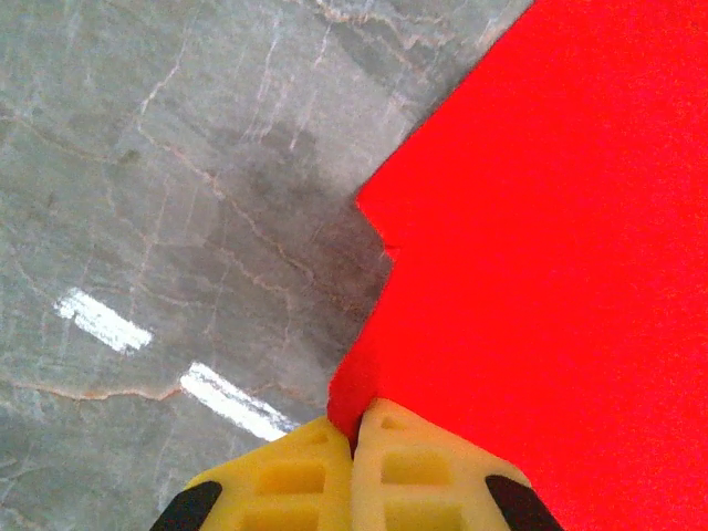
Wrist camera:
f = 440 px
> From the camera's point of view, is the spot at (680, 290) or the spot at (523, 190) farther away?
spot at (680, 290)
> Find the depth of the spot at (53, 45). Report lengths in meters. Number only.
0.106
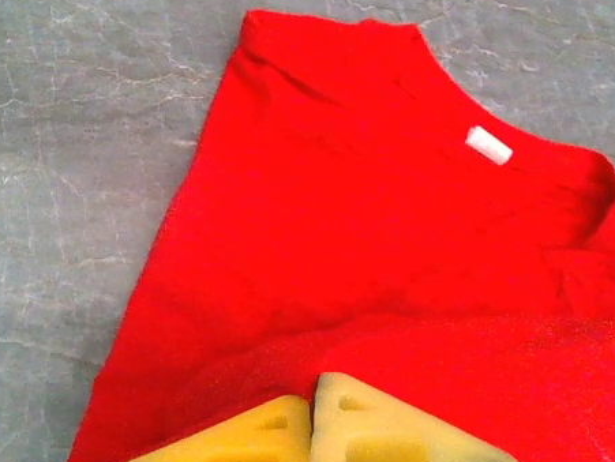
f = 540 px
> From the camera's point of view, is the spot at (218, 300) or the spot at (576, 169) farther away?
spot at (576, 169)
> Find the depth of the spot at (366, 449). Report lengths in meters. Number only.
0.072
